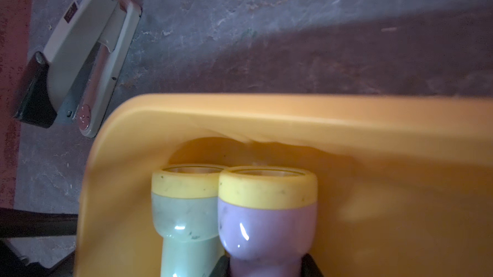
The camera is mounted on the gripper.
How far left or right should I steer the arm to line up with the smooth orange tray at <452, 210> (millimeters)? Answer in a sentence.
Measured sideways from the fingers, the position of the smooth orange tray at <452, 210> is 76 mm to the right.
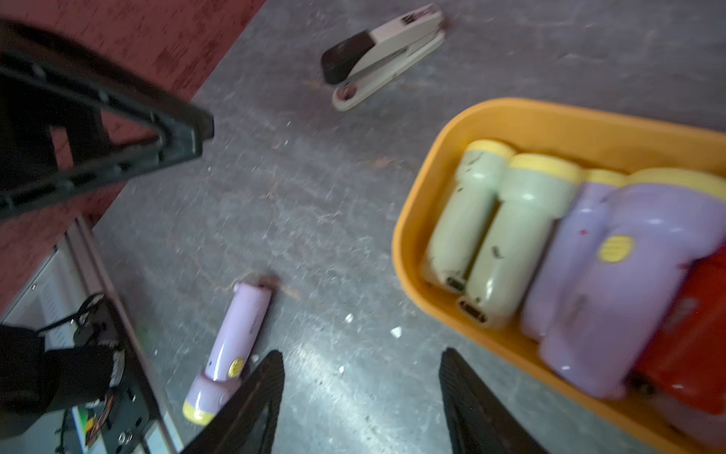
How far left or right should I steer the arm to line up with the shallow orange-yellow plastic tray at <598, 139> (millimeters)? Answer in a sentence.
Measured sideways from the fingers, the position of the shallow orange-yellow plastic tray at <598, 139> is 169 mm to the right.
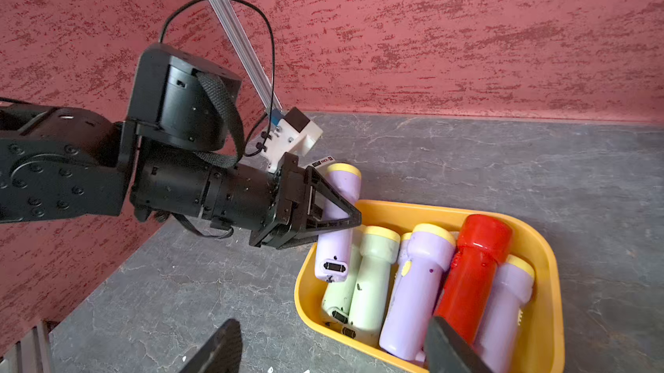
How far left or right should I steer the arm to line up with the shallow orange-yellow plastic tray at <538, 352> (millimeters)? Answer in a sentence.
Measured sideways from the fingers, the position of the shallow orange-yellow plastic tray at <538, 352> is 178 mm to the right.
